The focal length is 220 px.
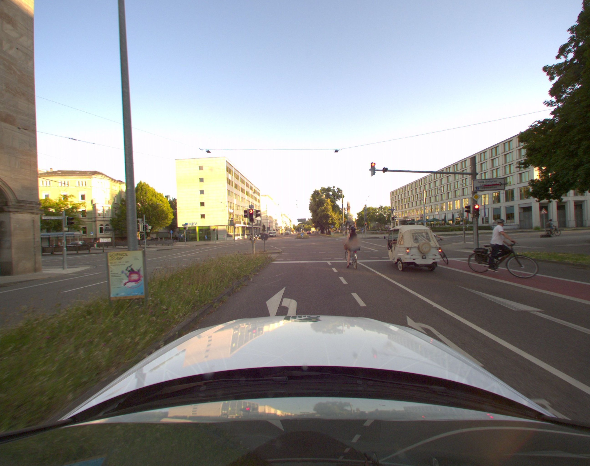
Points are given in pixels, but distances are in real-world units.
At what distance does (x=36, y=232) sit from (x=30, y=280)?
3.41 m

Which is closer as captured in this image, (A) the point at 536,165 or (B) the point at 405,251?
(B) the point at 405,251

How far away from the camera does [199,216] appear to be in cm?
6049

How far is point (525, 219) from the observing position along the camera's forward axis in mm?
53916

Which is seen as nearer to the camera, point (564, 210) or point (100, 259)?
point (100, 259)

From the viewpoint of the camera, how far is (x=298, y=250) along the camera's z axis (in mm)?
19037

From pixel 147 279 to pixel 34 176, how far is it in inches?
567

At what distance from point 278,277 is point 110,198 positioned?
66.5 metres

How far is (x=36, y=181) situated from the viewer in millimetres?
12186

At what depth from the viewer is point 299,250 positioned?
1905 cm

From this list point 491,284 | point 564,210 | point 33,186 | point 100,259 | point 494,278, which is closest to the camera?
point 491,284

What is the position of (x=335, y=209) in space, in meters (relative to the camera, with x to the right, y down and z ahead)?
(11.20, -6.76, 67.17)

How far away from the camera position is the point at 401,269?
843 cm

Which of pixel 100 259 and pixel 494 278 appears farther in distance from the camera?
pixel 100 259

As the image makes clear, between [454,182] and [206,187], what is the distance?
3205 inches

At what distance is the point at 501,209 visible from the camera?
5929cm

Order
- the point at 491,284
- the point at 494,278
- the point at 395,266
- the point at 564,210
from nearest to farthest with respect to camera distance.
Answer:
1. the point at 491,284
2. the point at 494,278
3. the point at 395,266
4. the point at 564,210

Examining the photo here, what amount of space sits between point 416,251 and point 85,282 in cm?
1292

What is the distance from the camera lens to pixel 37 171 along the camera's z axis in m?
12.2

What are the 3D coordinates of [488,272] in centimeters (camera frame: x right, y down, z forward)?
(669, 141, 778)

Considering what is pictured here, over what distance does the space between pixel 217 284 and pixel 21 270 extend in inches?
529

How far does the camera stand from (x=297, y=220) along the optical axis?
174 ft

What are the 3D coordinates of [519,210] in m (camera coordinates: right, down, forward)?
(54.07, -5.19, 54.13)
